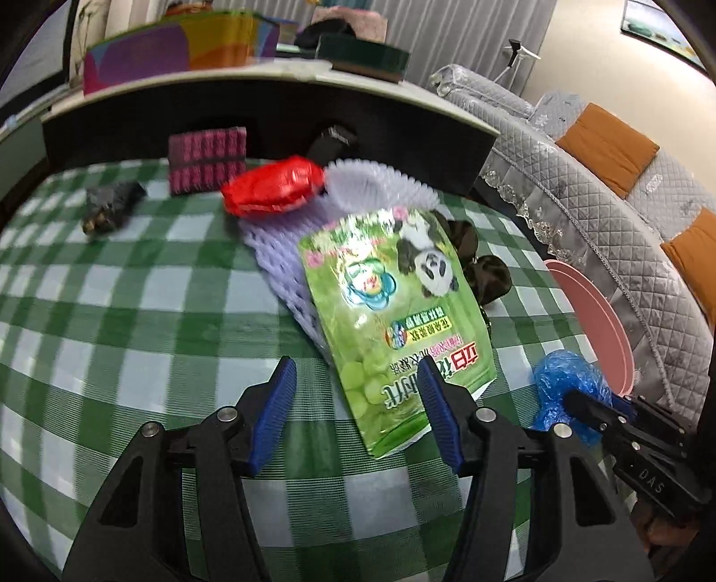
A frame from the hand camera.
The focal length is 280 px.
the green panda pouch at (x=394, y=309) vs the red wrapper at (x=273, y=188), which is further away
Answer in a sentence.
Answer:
That's the red wrapper.
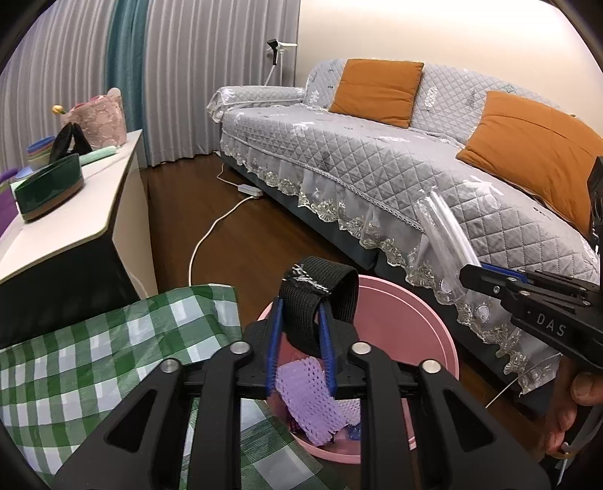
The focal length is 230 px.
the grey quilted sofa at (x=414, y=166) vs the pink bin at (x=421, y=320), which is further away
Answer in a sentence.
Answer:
That's the grey quilted sofa.
